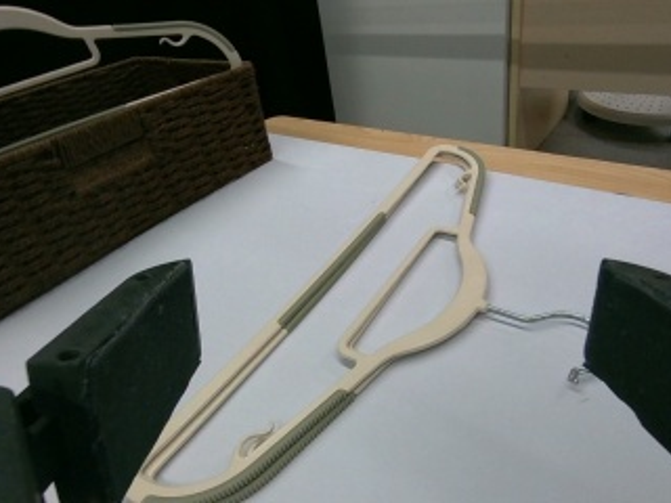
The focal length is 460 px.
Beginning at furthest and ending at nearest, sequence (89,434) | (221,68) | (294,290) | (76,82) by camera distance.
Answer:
(76,82) > (221,68) > (294,290) > (89,434)

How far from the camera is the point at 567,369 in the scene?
0.260m

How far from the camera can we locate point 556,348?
273 mm

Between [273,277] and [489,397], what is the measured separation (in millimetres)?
198

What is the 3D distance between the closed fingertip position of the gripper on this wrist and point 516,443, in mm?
171

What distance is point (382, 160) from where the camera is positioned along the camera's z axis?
521mm

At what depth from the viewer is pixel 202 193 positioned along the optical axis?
0.516m

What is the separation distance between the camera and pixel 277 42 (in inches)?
56.85

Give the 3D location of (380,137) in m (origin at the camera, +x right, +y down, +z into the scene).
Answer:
(0.062, -0.155, 0.616)

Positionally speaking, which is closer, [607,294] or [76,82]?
[607,294]

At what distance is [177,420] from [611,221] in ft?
1.155

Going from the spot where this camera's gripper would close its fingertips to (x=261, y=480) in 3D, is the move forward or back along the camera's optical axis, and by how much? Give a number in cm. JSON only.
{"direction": "forward", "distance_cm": 12.8}

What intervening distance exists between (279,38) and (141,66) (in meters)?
0.896

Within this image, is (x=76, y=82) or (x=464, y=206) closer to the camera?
(x=464, y=206)

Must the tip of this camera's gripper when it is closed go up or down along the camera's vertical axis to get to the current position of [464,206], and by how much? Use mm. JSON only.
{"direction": "up", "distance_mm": 47}

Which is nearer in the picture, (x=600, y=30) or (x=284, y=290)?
(x=284, y=290)

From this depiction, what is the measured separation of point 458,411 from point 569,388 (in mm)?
64

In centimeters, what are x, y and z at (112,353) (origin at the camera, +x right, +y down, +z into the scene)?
(-3.2, 1.5, 6.7)

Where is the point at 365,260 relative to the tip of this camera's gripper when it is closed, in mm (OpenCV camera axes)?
(13, 1, 266)

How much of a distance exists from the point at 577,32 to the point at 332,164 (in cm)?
111.3

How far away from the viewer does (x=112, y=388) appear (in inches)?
2.63

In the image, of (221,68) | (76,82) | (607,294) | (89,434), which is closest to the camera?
(89,434)

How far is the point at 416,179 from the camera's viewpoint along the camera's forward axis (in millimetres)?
457

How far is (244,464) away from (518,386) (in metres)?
0.159

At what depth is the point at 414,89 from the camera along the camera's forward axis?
162.1 cm

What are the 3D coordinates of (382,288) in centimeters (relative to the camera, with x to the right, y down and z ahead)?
(3.6, 2.7, 34.0)

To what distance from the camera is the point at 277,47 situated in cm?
144.9
